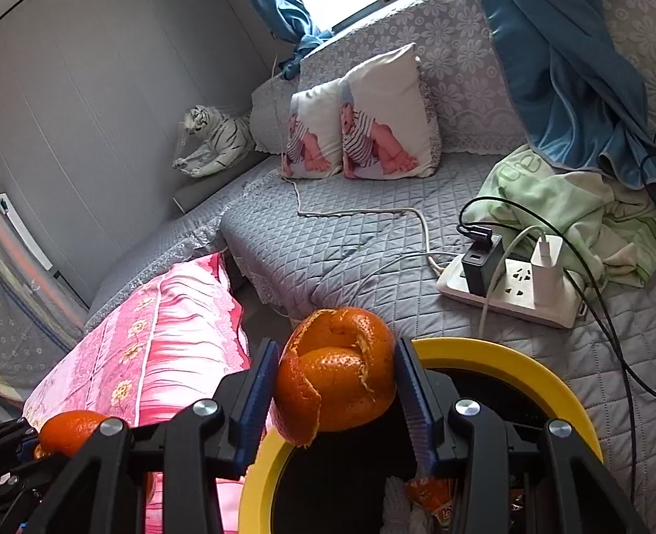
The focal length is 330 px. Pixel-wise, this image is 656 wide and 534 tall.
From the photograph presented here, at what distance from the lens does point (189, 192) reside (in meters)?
2.021

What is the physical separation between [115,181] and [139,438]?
251.7 cm

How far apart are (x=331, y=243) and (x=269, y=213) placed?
17.67 inches

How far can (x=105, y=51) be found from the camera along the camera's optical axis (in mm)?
1587

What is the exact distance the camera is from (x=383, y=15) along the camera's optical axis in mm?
857

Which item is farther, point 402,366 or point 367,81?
point 367,81

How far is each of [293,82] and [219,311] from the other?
4.558 feet

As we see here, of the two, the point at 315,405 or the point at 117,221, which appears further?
the point at 117,221

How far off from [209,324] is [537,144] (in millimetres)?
672

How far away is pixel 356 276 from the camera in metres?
0.573

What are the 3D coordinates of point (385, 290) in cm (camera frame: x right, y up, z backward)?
(9.1, -3.7, -50.5)

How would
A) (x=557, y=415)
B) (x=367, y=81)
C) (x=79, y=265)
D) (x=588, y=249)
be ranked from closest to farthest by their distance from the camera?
(x=557, y=415) < (x=588, y=249) < (x=367, y=81) < (x=79, y=265)

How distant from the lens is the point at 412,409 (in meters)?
0.088

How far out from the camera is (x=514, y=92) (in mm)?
509

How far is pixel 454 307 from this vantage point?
409 millimetres

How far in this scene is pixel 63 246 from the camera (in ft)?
6.099

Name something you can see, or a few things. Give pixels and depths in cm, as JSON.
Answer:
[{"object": "green cloth", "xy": [574, 203], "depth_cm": 33.6}, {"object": "white power strip", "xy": [512, 288], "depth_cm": 35.2}]

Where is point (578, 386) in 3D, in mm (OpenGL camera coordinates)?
(246, -120, -235)
